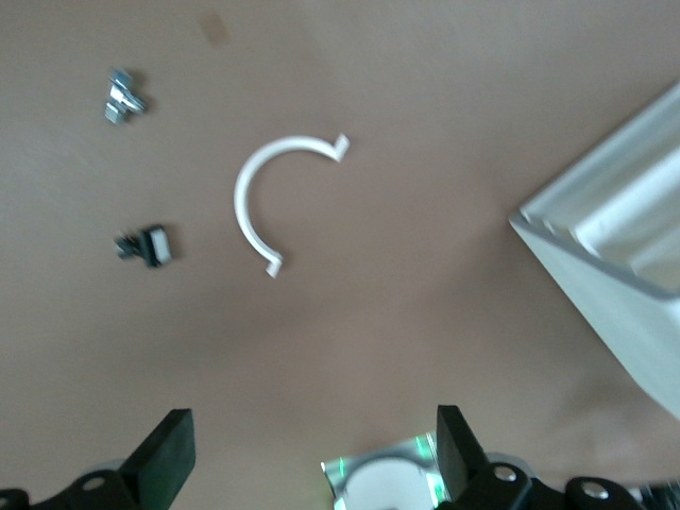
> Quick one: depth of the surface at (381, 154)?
51.4 cm
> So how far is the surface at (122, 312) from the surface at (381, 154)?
41.0 cm
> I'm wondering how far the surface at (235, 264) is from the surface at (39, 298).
27.0 cm
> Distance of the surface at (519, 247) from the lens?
55.9 cm
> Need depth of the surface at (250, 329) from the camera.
57.9 cm
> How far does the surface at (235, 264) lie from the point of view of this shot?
54.9 cm
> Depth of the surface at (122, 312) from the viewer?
56.3 cm
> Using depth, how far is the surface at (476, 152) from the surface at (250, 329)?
38.5 cm
